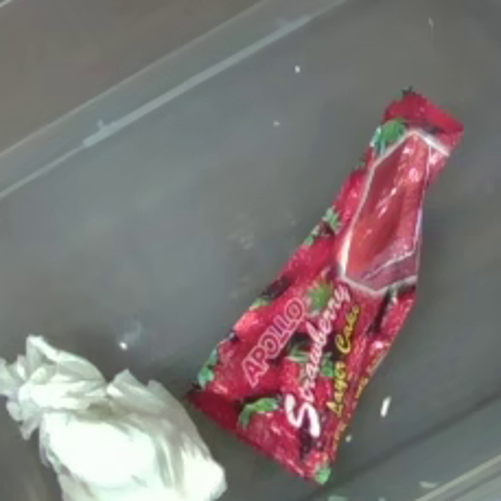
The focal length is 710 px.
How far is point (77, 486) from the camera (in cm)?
22.3
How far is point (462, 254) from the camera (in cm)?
25.7
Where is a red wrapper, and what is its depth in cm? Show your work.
Pixel: (289, 366)
Edges: (254, 445), (423, 97)
Size in pixels = √((423 − 254)² + (445 − 97)²) = 387 px
Actual size ≈ 13.4 cm
Depth = focal length × actual size / size in pixels = 710 × 13.4 / 387 = 24.6 cm
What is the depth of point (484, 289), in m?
0.253
